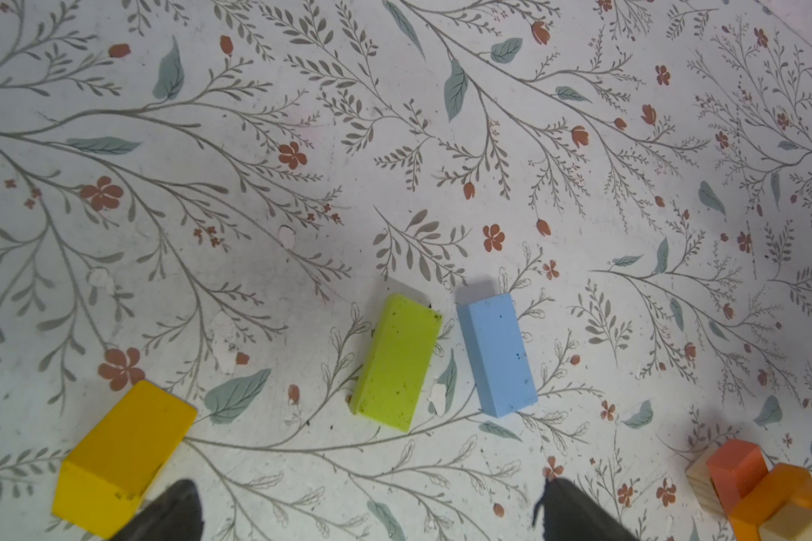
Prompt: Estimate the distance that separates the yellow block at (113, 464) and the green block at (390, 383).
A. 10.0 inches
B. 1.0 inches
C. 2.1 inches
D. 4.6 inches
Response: D

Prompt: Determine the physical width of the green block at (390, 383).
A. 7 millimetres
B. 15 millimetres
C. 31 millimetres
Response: C

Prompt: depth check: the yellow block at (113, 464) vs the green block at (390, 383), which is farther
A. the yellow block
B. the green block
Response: B

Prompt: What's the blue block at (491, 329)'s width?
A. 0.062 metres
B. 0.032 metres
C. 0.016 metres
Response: B

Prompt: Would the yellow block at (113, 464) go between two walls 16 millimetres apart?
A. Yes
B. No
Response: B

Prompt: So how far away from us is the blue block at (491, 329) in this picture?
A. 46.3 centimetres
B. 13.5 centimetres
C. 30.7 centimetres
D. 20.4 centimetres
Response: D

